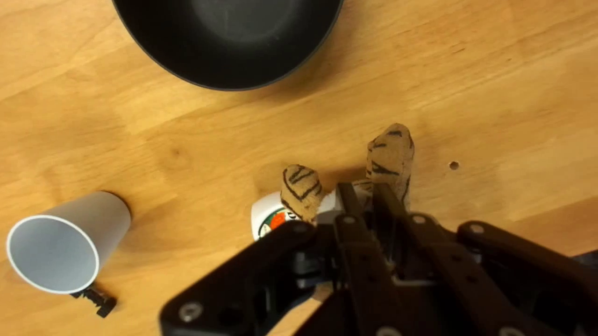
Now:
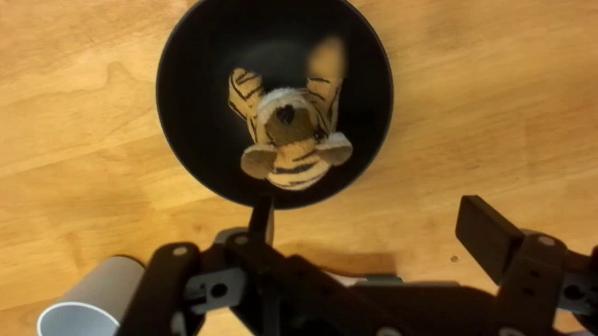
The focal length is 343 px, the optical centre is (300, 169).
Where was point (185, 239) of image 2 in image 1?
[164, 166]
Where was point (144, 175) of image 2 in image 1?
[115, 95]
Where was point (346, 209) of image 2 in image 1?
[328, 115]
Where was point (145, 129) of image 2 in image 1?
[111, 41]
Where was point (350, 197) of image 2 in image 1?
[330, 100]
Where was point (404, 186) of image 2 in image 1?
[386, 81]
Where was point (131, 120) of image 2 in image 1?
[96, 33]
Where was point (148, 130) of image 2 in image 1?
[115, 43]
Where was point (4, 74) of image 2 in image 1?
out of view
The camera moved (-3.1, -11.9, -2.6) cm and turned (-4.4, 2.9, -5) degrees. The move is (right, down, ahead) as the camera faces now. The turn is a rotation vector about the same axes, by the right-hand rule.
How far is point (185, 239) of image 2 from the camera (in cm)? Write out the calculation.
Match in image 1: (164, 166)
Lens distortion: small
With the camera's turn undone = (164, 166) rotated by (4.4, -2.9, 5) degrees = (145, 126)
Disparity in y = 126 - 239 = -113 px
Pixels from centre = 126 - 169 = -43 px
Depth = (focal length * move down - pixels from centre * move ahead) / disparity = (343 * (-11.9) - (-43) * (-2.6)) / (-113) = (-4081.7 - 111.8) / (-113) = -4193.5 / (-113) = 37.1 cm
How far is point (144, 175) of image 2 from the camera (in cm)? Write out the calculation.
Match in image 1: (115, 95)
Lens distortion: small
With the camera's turn undone = (115, 95) rotated by (4.4, -2.9, 5) degrees = (96, 47)
Disparity in y = 47 - 175 = -128 px
Pixels from centre = 47 - 169 = -122 px
Depth = (focal length * move down - pixels from centre * move ahead) / disparity = (343 * (-11.9) - (-122) * (-2.6)) / (-128) = (-4081.7 - 317.2) / (-128) = -4398.9 / (-128) = 34.4 cm
